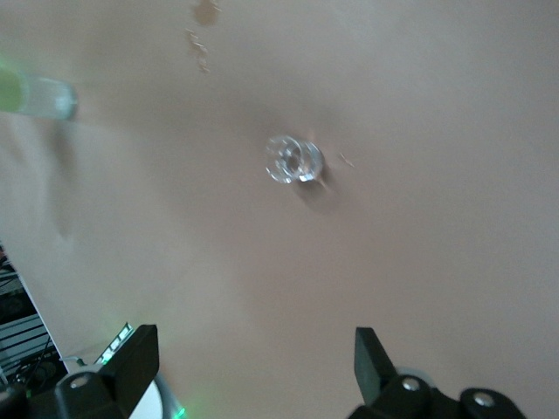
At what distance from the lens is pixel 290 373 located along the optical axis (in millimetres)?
451

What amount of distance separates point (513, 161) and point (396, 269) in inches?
6.06

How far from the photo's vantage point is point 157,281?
0.56 m

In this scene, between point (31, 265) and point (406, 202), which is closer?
point (406, 202)

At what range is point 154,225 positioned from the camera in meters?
0.56

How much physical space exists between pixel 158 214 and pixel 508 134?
481mm

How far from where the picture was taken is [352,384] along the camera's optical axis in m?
0.41

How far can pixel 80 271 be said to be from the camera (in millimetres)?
676

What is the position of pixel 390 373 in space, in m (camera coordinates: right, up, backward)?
(0.037, -0.056, -0.115)

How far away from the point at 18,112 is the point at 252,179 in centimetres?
45.0

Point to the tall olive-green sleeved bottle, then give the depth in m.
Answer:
(31, 93), 0.570 m

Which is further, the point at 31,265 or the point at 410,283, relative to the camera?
the point at 31,265

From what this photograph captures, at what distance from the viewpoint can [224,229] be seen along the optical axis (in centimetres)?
48.4

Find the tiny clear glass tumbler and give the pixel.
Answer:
[294,160]

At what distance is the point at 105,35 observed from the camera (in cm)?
57.6

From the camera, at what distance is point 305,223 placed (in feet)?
1.38

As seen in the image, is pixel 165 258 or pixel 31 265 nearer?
pixel 165 258

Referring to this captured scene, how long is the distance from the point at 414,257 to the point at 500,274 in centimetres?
7.9

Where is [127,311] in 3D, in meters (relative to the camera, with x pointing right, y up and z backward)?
(-0.283, -0.183, -0.614)
